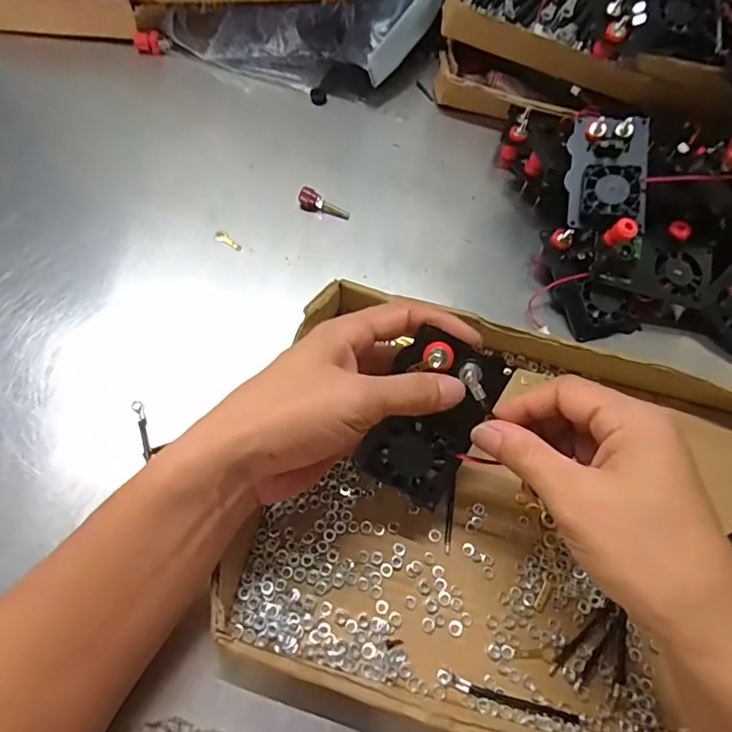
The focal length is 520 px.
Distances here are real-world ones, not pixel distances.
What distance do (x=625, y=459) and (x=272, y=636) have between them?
19.5 centimetres

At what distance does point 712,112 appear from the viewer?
421 millimetres

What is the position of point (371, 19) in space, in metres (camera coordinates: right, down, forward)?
(0.005, -0.322, 0.484)

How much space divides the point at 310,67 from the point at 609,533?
473 millimetres

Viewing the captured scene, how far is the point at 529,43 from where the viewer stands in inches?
18.42

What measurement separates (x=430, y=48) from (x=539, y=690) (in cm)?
54.7

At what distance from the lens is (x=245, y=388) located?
0.787ft

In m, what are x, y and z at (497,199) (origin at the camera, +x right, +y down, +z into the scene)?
(0.115, -0.146, 0.458)

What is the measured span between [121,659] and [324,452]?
0.12 metres

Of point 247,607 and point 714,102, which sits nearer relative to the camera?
point 247,607

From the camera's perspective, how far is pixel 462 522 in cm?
31.2

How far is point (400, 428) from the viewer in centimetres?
28.4

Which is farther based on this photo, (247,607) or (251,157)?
(251,157)

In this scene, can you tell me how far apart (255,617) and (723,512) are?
0.29 metres

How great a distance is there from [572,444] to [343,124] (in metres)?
0.37

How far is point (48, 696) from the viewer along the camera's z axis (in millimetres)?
207

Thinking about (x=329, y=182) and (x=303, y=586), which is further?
(x=329, y=182)

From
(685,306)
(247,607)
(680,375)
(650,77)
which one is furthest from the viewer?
(650,77)

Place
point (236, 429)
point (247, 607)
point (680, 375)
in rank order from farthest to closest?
point (680, 375) → point (247, 607) → point (236, 429)

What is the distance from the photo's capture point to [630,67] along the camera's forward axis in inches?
17.61

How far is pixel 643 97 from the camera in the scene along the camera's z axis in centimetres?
45.1

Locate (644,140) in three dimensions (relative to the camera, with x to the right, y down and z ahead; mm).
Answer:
(213, -173, 398)

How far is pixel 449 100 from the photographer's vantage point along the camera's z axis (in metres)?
0.49
